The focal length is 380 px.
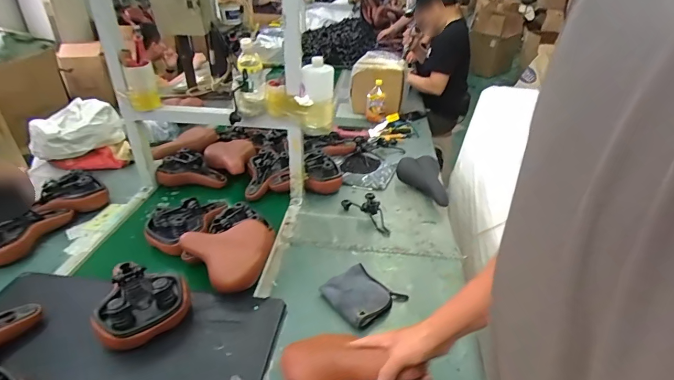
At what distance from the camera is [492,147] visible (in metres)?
1.378

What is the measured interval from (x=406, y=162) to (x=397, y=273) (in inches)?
19.39

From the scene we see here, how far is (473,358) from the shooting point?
793 millimetres

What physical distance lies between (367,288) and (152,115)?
897 millimetres

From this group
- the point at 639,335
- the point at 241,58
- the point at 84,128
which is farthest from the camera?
the point at 84,128

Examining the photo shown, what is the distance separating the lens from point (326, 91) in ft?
3.687

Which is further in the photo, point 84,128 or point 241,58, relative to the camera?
point 84,128

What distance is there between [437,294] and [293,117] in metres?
0.653

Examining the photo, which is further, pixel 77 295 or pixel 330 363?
pixel 77 295

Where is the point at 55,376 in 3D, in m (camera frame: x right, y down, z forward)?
(-0.536, 0.354, 0.718)

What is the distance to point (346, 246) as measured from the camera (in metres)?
1.105

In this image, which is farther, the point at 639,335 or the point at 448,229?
the point at 448,229

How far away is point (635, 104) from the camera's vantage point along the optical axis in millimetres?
196

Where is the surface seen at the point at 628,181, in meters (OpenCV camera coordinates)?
(0.148, -0.004, 0.192)

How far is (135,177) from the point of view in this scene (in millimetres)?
1533

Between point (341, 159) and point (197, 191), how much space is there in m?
0.551

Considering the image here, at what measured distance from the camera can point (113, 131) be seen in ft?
4.870

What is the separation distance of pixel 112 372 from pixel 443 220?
941mm

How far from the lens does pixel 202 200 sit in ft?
4.549

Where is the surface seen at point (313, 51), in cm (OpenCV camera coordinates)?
(-17.7, -102.2, 279.4)

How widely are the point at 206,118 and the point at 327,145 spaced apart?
48.5 cm

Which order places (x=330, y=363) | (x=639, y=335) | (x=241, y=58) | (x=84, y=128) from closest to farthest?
(x=639, y=335) → (x=330, y=363) → (x=241, y=58) → (x=84, y=128)

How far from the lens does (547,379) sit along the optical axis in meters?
0.238
